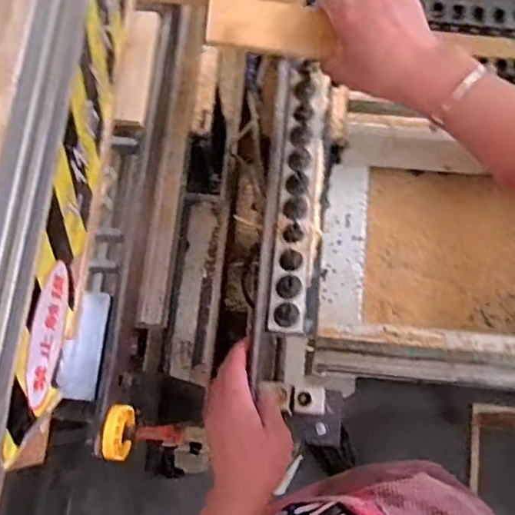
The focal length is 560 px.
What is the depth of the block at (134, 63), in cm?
58.7
